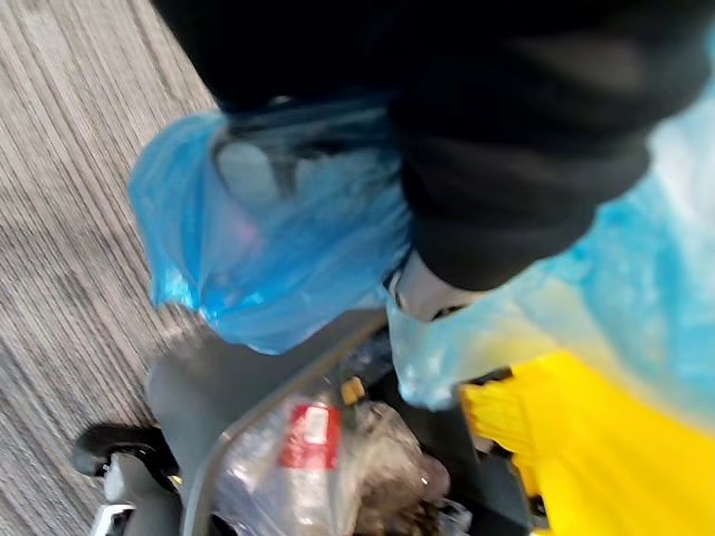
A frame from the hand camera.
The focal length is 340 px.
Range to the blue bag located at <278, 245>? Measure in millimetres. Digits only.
101
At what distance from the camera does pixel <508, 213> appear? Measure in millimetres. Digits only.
64
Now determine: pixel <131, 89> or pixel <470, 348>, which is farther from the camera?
pixel <131, 89>
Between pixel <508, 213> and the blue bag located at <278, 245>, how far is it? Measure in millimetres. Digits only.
65
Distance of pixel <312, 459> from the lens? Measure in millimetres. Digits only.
340
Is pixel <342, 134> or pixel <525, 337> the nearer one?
pixel <342, 134>
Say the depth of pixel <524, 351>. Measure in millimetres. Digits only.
179
